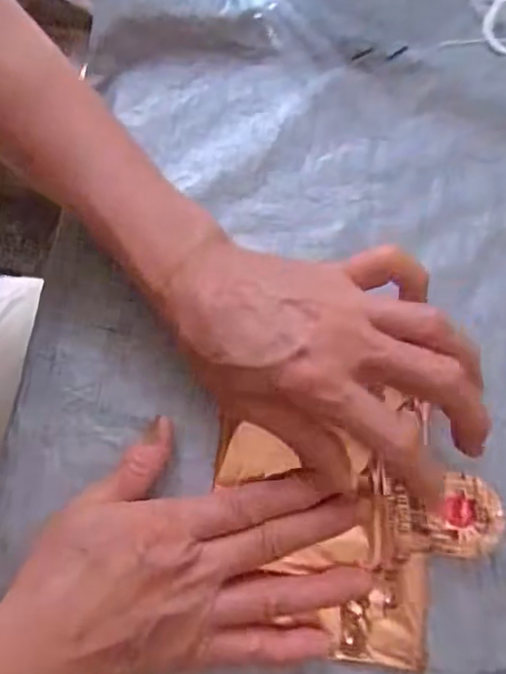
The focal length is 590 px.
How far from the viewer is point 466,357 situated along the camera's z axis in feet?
0.941

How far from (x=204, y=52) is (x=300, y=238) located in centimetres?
14.6

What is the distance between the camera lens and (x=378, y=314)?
294 mm

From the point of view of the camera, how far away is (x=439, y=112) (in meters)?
0.382

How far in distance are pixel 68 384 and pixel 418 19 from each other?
1.081 ft

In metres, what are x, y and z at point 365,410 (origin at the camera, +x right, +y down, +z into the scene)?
(0.048, 0.030, 0.279)

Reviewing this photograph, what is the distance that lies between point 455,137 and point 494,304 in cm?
10.9

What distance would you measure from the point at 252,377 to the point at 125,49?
0.809 feet

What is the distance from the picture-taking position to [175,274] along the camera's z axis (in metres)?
0.291

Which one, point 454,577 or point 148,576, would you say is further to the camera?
point 454,577

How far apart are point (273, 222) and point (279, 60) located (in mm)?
113

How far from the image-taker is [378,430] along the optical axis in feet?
0.925

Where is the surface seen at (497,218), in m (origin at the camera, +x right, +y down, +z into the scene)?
(0.143, -0.074, 0.371)

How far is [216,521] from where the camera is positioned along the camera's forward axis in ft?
1.009

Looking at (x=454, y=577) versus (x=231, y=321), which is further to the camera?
(x=454, y=577)

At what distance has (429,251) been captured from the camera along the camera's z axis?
0.363 meters

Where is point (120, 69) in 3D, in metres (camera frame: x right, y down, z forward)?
(-0.091, -0.182, 0.373)

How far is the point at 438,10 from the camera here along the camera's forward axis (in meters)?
0.396

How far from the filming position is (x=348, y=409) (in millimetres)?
279

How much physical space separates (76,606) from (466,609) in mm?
193
